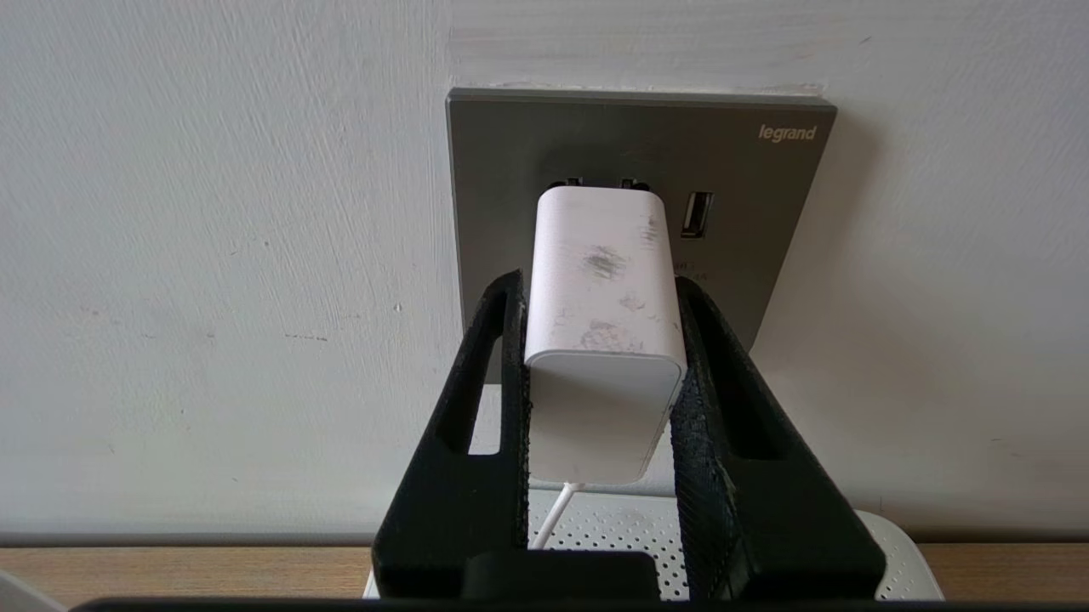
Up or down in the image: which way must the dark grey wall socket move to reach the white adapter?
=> down
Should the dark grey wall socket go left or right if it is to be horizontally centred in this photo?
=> left
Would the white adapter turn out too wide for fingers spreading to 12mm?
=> yes
